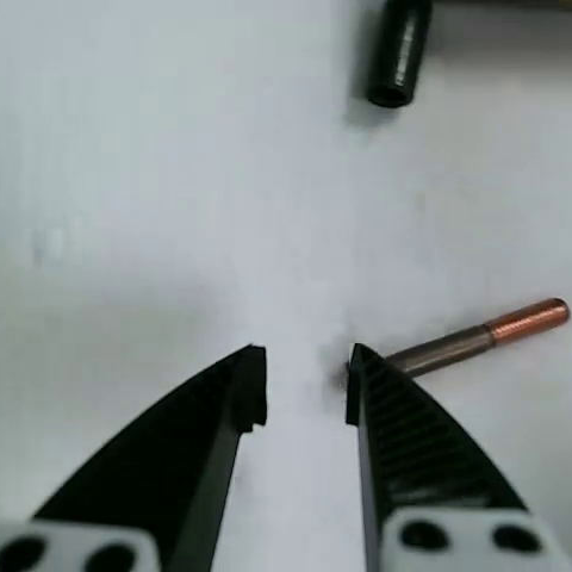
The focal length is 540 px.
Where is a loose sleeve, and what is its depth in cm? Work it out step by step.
Position in the image: (400, 54)
Opposite edges: (374, 46), (422, 57)
Span in the image = √((422 − 374)² + (57 − 46)²) = 49 px
Actual span ≈ 1.7 cm
Depth = focal length × actual span / span in the image = 540 × 1.7 / 49 = 18.7 cm
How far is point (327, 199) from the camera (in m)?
0.193
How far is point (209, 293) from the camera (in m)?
0.190
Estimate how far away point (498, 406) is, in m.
0.181
